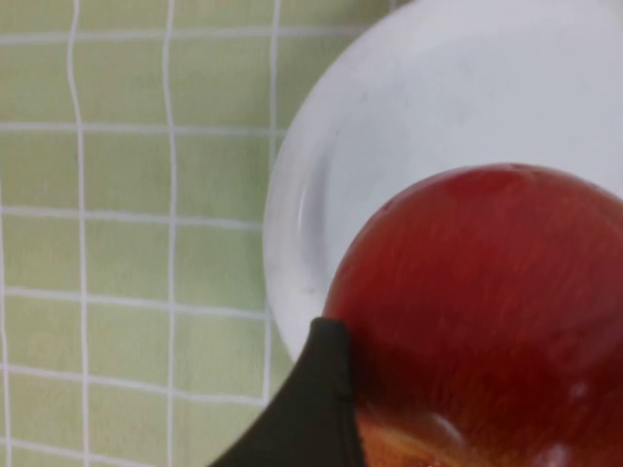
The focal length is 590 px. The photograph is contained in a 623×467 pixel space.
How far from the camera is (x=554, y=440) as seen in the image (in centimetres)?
8.8

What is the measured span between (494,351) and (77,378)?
10.35 inches

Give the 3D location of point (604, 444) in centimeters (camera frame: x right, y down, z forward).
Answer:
(4.4, 3.0, 8.7)

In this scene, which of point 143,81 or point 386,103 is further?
point 143,81

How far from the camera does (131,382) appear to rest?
0.29 metres

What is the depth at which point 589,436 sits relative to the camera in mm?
87

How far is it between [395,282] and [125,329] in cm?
22.1

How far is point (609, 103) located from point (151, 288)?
21.3 cm

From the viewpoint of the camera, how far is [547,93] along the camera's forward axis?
0.23 m

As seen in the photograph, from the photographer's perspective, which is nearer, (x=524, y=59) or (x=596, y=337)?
(x=596, y=337)

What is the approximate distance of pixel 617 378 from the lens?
88 mm

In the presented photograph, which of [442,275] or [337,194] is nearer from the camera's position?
[442,275]

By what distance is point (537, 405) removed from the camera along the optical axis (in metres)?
0.09

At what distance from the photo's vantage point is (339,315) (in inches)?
4.40

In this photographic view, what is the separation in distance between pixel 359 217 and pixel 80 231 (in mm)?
142

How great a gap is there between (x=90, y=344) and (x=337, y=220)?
0.14 metres

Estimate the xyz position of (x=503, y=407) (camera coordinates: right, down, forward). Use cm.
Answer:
(3.0, 2.5, 9.1)

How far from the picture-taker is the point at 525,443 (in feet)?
0.29

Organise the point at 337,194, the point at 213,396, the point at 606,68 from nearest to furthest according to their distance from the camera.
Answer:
the point at 606,68, the point at 337,194, the point at 213,396

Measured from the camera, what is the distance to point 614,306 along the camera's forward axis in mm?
91

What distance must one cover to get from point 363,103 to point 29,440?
24.7cm

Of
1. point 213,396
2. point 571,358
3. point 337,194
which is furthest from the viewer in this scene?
point 213,396

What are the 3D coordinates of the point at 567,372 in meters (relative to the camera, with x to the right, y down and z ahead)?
(0.039, 0.020, 0.088)
